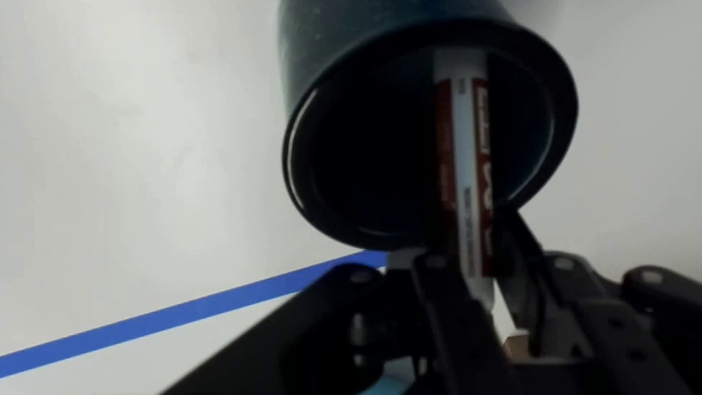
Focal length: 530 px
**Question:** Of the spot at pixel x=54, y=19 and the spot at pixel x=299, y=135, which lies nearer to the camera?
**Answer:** The spot at pixel x=299, y=135 is nearer.

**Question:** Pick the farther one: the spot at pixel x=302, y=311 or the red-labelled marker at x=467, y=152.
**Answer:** The red-labelled marker at x=467, y=152 is the farther one.

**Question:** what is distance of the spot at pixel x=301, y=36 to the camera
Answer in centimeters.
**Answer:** 17.4 centimetres, roughly.

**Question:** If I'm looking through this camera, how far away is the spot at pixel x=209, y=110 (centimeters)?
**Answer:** Maybe 26.4 centimetres.

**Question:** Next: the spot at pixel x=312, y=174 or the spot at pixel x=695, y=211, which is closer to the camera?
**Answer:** The spot at pixel x=312, y=174 is closer.

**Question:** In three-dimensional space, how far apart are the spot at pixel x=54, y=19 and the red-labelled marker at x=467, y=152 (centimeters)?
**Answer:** Estimated: 18.0 centimetres.

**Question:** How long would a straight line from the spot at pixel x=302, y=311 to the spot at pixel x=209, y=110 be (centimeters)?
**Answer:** Roughly 17.9 centimetres in a straight line.

